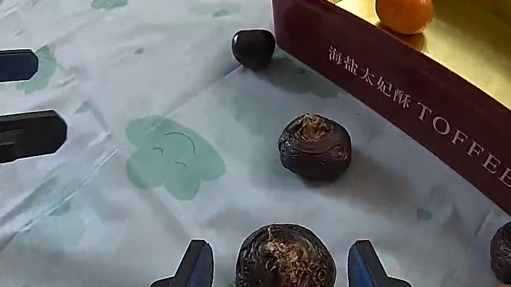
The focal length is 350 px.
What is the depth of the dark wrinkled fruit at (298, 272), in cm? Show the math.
True size ~ 3.7 cm
Endpoints: (235, 272), (335, 272)
Size in the image = 335 - 235 = 100 px
Depth = focal length * true size / size in the image = 350 * 3.7 / 100 = 12.9 cm
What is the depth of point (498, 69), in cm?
21.2
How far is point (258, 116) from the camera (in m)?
0.195
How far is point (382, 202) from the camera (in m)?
0.158
